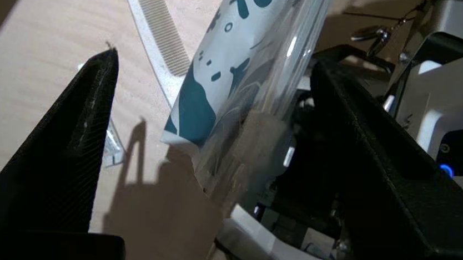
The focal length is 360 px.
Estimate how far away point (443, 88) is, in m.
0.311
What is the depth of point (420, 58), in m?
0.385
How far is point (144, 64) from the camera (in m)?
0.263
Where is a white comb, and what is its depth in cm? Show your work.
Pixel: (155, 23)
Edge pixels: (140, 37), (174, 23)
Size in the image = sqrt((174 - 140)^2 + (37 - 23)^2) = 37 px
True size ≈ 2.7 cm
Distance from the camera = focal length * true size / size in the image = 360 * 2.7 / 37 = 26.3 cm
